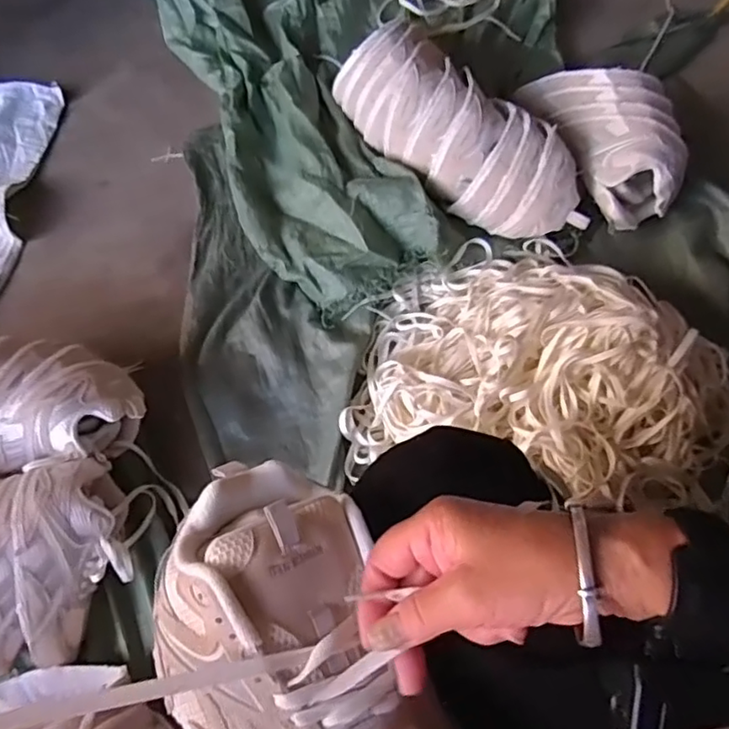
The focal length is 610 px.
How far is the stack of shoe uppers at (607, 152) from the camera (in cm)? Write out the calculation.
Edge pixels: (554, 73), (662, 217)
True size ≈ 26.2 cm
Size in pixels = √((662 - 554)² + (217 - 73)²) = 180 px
Distance = focal length × true size / size in pixels = 610 × 26.2 / 180 = 88.8 cm
